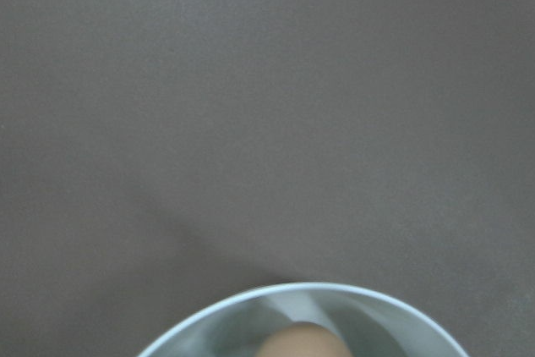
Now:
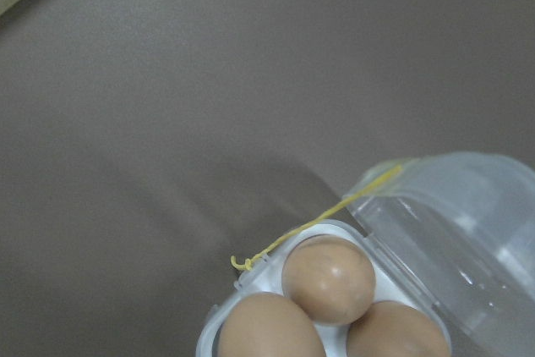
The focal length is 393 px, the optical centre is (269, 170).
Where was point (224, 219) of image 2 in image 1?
out of view
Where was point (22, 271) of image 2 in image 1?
out of view
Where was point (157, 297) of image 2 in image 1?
out of view
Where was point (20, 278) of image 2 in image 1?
out of view
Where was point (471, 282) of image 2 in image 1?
out of view
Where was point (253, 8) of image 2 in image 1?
out of view
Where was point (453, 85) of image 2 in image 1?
out of view
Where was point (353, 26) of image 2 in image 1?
out of view
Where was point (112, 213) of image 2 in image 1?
out of view
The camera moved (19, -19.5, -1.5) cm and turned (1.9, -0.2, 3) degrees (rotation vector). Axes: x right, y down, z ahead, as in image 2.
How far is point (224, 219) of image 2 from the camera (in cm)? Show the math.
In image 1: out of view, so can't triangulate
Depth ≈ 22.3 cm
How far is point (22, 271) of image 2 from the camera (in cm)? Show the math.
In image 1: out of view, so can't triangulate
Depth ≈ 20.4 cm
